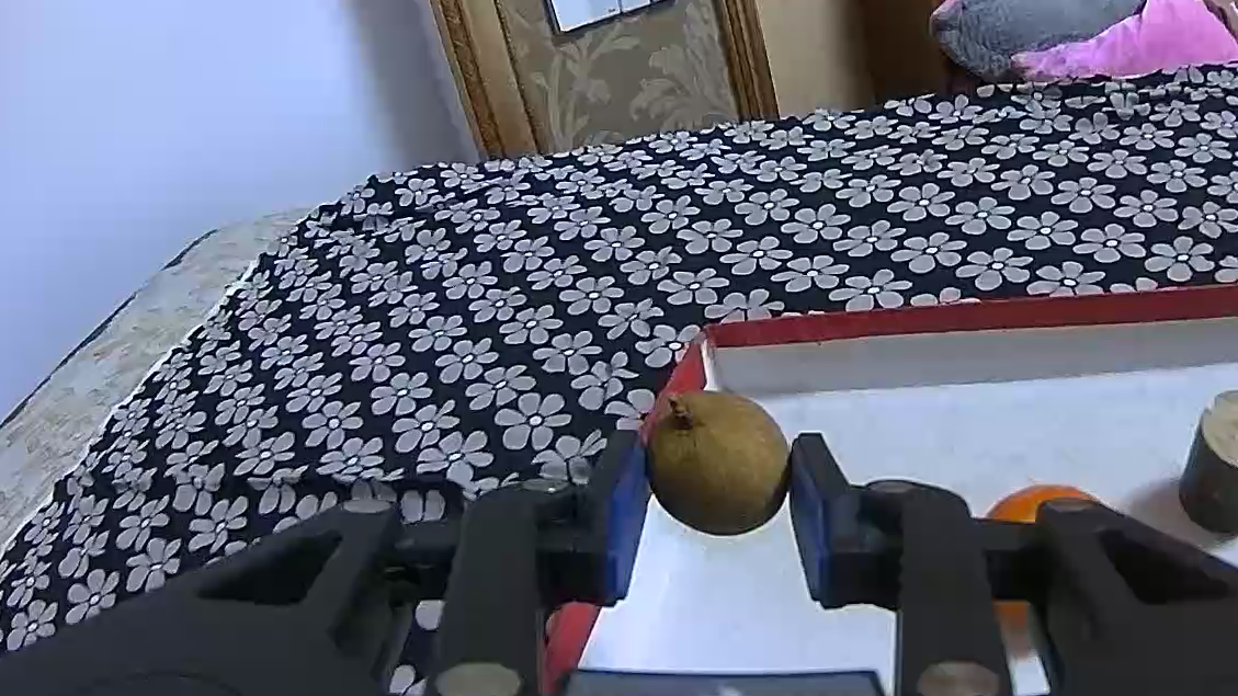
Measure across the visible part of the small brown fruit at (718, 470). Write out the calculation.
Actual size ≈ 2.3 cm
Opposite edges: (718, 391), (718, 534)
Size in the image = 534 − 391 = 143 px
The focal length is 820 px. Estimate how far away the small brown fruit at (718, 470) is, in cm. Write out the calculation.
Distance = focal length × actual size ÷ size in the image = 820 × 2.3 ÷ 143 = 13.2 cm
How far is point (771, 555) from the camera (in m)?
0.259
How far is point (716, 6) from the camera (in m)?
1.048
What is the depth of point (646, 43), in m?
1.003
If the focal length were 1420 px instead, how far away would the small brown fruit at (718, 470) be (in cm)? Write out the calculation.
Distance = focal length × actual size ÷ size in the image = 1420 × 2.3 ÷ 143 = 22.8 cm
